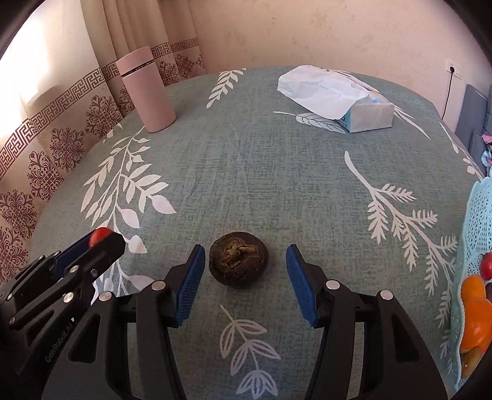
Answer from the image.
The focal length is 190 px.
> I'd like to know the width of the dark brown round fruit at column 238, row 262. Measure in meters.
It measures about 0.040 meters.
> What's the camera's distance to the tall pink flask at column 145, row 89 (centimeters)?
I'd estimate 24.1 centimeters.
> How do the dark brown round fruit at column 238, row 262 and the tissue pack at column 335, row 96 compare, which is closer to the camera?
The nearer one is the dark brown round fruit.
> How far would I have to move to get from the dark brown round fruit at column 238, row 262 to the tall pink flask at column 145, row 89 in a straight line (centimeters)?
About 30.2 centimeters, straight-line.
